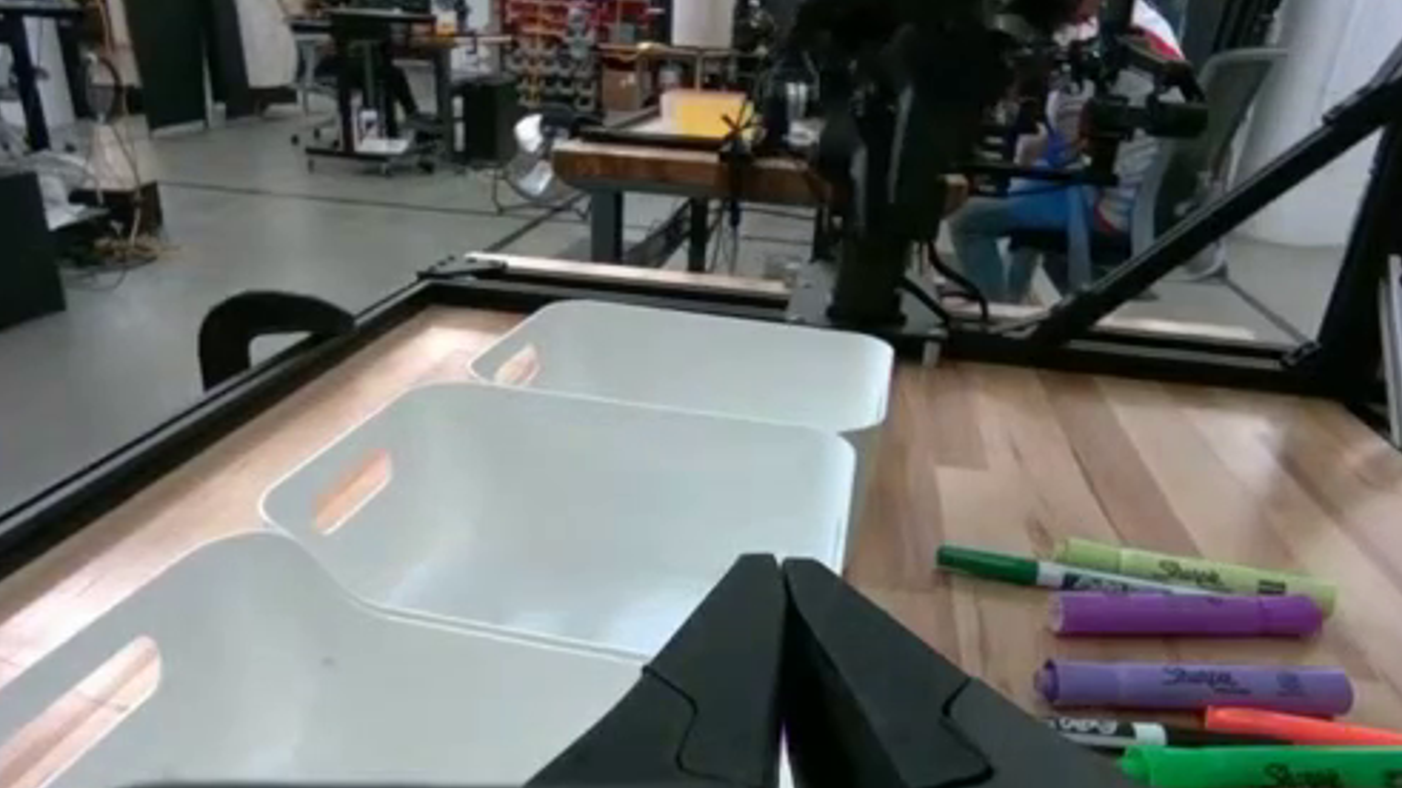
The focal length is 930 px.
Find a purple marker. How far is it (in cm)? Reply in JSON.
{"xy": [1083, 683], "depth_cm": 35.3}
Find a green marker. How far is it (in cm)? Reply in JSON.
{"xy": [1183, 769], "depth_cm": 31.3}
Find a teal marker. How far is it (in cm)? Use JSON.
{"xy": [963, 561], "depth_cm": 43.9}
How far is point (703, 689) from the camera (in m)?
0.07
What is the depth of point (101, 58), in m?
3.54
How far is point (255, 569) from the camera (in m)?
0.29
